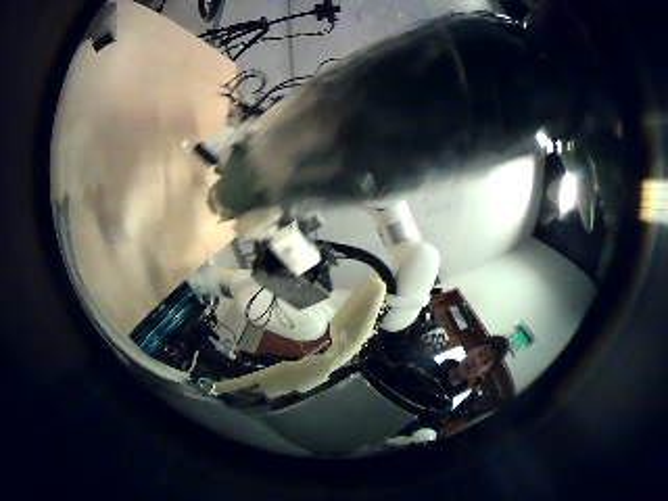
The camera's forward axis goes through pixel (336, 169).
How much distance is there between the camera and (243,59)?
1010mm

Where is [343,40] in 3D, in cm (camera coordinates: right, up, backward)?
(5.1, 94.1, -95.2)

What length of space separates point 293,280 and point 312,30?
1.429 m

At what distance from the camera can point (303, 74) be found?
1001 mm

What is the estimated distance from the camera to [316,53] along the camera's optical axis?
3.201ft

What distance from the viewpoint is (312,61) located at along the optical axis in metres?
0.986

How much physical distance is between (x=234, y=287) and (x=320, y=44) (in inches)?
54.99

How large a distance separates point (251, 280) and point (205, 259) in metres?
0.193

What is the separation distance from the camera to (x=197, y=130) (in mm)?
406

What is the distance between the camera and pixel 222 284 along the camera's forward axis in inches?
12.12

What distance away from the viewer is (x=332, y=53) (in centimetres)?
97.1

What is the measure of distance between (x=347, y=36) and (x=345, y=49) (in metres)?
0.120

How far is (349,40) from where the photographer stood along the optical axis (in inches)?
37.38

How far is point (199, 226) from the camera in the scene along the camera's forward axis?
1.206 ft

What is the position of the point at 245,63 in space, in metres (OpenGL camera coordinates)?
(-0.739, 0.857, -1.012)

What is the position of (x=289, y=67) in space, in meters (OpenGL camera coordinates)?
(-0.344, 0.738, -0.999)
